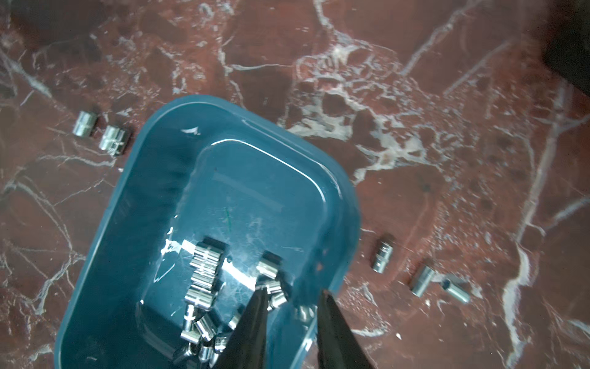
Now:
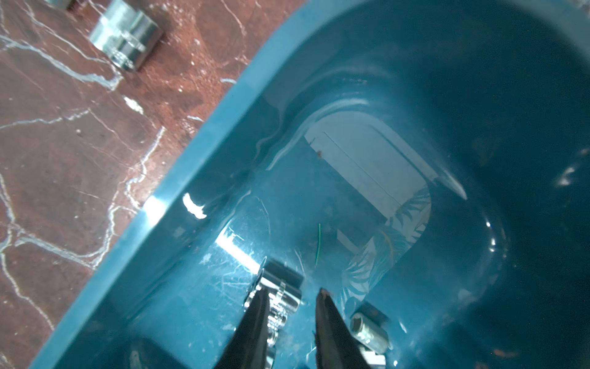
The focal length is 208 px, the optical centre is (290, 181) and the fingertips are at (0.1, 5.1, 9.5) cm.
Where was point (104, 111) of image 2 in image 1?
[109, 177]
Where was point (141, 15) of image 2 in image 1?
[118, 130]
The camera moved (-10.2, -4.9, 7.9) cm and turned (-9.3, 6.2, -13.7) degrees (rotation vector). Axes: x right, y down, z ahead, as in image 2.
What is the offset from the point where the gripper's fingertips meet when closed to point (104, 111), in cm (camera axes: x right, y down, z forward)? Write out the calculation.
Same point in image 1: (109, 177)
Lens distortion: small
Without the rotation = (109, 177) rotated by (9.3, -6.2, 13.7) degrees = (69, 88)
Shift in x = 69 - 104 = -35 px
Pixels from centre = 69 - 290 = -221 px
Depth = (focal length * move right - pixels from centre * move ahead) / shift = (208 * (-10.2) - (-221) * 7.9) / (-35) = (-2121.6 - (-1745.9)) / (-35) = -375.7 / (-35) = 10.7 cm
Right of the camera ~ -9.6 cm
Down from the camera ~ -3.3 cm
From the fingertips = (right, down, depth) - fingertips = (-9.6, -3.3, 10.7) - (0.1, 5.1, 9.5) = (-9.7, -8.4, 1.2) cm
Between the fingers? no
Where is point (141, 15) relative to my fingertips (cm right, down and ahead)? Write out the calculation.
Same point in image 1: (118, 130)
Lens distortion: small
Without the rotation = (118, 130) rotated by (9.3, -6.2, 13.7) degrees = (86, 34)
Shift in x = 86 - 141 = -55 px
Pixels from centre = 86 - 290 = -204 px
Depth = (focal length * move right - pixels from centre * move ahead) / shift = (208 * (-10.2) - (-204) * 7.9) / (-55) = (-2121.6 - (-1611.6)) / (-55) = -510 / (-55) = 9.3 cm
Right of the camera ~ -6.7 cm
Down from the camera ~ -6.9 cm
From the fingertips = (right, down, depth) - fingertips = (-6.7, -6.9, 9.3) - (0.1, 5.1, 9.5) = (-6.8, -12.0, -0.2) cm
Between the fingers? no
